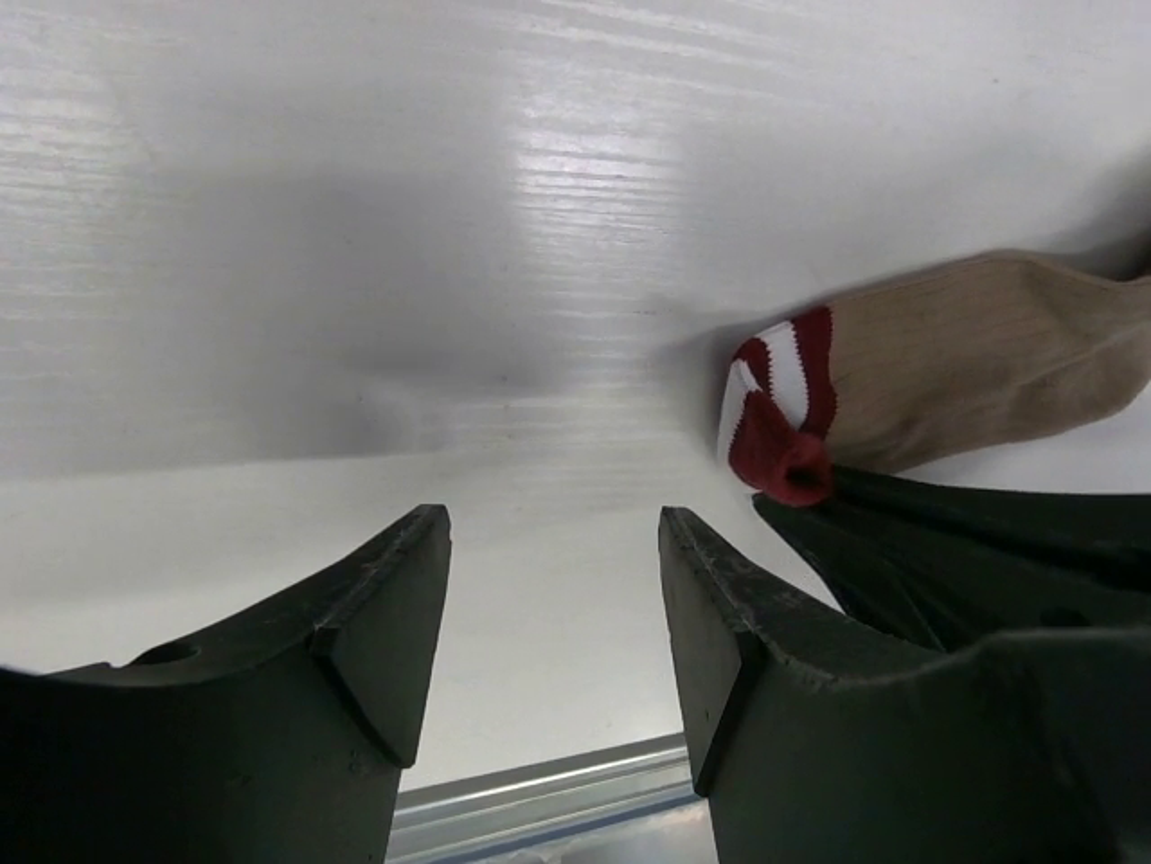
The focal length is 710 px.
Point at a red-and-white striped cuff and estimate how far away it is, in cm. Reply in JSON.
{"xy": [777, 414], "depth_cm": 16.5}
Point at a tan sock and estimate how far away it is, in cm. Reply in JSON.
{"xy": [990, 350], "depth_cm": 19.0}
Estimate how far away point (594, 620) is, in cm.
23.0
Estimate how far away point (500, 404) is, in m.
0.159
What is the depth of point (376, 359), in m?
0.142
